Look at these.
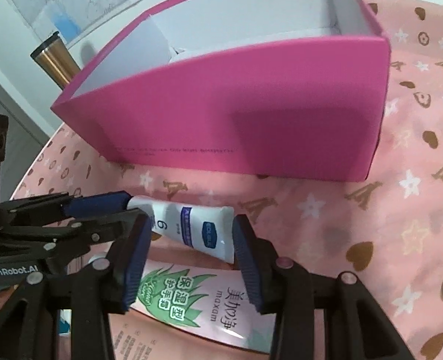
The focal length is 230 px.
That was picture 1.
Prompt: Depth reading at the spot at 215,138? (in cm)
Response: Roughly 14.9 cm

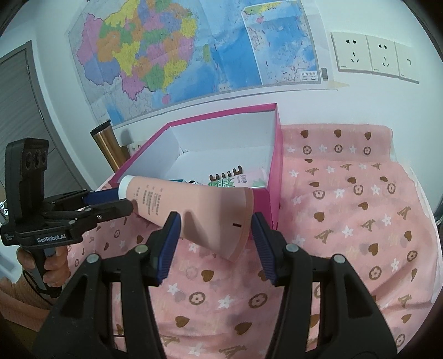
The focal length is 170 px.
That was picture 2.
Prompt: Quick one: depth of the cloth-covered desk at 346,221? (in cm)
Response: Roughly 18.6 cm

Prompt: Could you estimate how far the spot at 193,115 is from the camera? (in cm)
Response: Roughly 44.4 cm

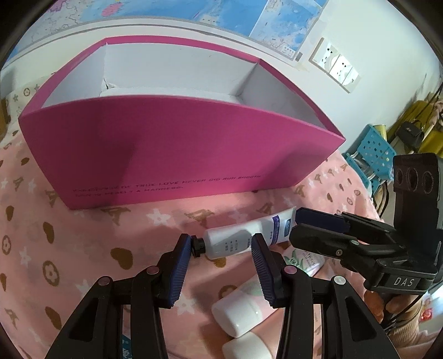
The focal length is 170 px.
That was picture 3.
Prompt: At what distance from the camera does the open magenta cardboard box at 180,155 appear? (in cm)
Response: Roughly 10.4 cm

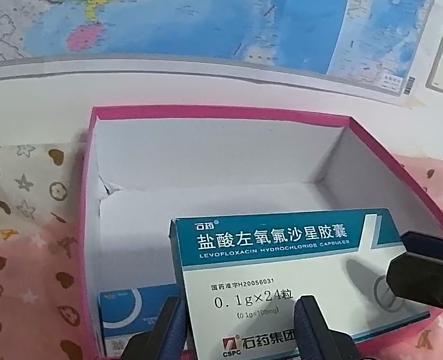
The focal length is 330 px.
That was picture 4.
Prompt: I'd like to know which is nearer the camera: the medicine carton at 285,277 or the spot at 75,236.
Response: The medicine carton at 285,277

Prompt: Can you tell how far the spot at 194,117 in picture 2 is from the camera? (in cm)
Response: Roughly 39.7 cm

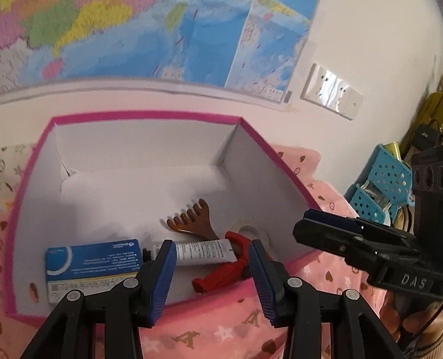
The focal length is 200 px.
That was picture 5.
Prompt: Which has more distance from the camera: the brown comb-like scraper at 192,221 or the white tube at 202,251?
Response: The brown comb-like scraper

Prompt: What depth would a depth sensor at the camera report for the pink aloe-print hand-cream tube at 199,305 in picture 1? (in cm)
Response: Roughly 11.3 cm

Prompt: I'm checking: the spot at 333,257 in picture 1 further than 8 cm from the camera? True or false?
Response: True

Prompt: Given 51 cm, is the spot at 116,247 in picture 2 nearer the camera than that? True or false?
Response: True

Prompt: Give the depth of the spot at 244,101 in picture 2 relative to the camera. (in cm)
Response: Roughly 36.6 cm

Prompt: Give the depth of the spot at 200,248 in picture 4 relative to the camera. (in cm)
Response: Roughly 12.1 cm

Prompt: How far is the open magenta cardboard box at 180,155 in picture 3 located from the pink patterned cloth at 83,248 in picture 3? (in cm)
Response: Roughly 10.9 cm

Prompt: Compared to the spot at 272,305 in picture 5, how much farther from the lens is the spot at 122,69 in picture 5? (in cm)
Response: Roughly 16.1 cm

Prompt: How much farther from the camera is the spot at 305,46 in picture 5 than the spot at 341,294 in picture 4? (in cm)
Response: 17.0 cm

